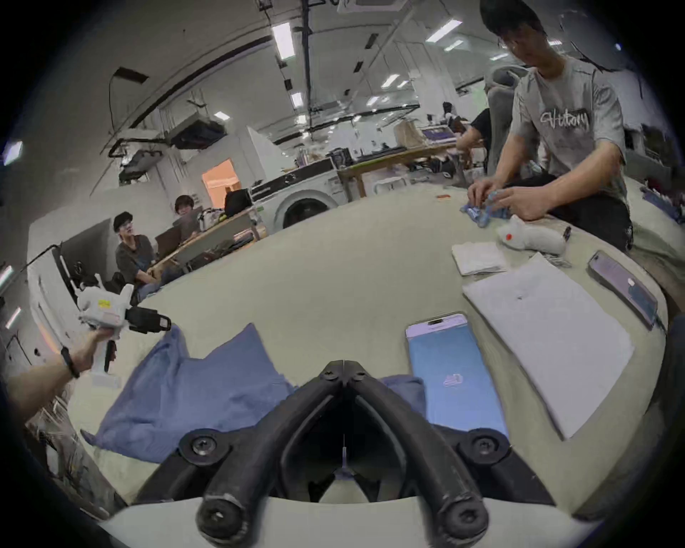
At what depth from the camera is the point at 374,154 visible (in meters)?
1.194

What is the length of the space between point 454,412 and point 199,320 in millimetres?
533

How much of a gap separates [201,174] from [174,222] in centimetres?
532.0

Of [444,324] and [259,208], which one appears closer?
[444,324]

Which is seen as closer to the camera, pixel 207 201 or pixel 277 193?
pixel 277 193

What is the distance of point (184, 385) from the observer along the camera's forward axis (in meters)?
0.224

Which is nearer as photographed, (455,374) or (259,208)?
(455,374)

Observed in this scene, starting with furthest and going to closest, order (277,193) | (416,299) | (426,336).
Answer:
(277,193), (416,299), (426,336)

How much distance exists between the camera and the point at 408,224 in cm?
49.1

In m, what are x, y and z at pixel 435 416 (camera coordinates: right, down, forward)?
(0.074, 0.113, 0.124)

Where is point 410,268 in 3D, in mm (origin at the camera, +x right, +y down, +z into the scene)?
(112, -10, 323)

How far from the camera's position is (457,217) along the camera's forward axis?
0.435 meters

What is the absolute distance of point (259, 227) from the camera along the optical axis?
53.12 inches

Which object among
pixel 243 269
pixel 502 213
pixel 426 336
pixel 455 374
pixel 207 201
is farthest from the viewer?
pixel 207 201

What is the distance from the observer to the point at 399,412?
0.213ft

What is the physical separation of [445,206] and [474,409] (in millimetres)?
548

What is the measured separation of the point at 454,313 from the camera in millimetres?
207

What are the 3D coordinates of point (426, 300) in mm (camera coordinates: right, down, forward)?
(109, 34, 246)

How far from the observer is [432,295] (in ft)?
0.820

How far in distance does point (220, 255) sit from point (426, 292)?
6.694ft

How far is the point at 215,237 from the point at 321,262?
1.156 metres

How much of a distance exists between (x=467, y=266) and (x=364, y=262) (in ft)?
0.631

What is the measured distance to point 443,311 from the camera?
0.721 ft
